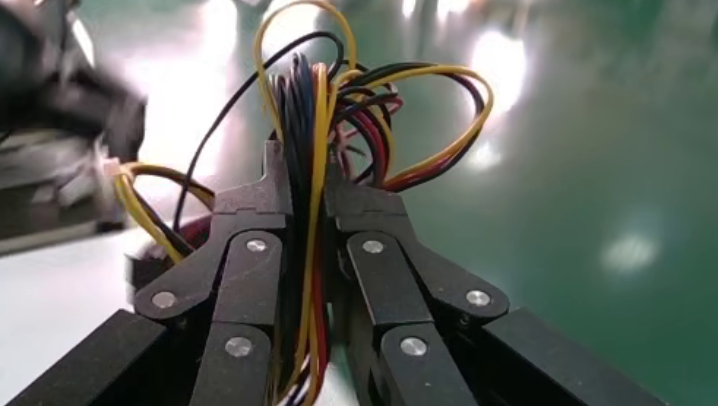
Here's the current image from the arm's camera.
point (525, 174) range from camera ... 3094 mm.
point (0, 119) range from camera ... 300 mm.
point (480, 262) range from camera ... 2499 mm.
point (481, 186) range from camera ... 2975 mm.
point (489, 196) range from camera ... 2898 mm.
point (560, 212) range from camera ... 2841 mm.
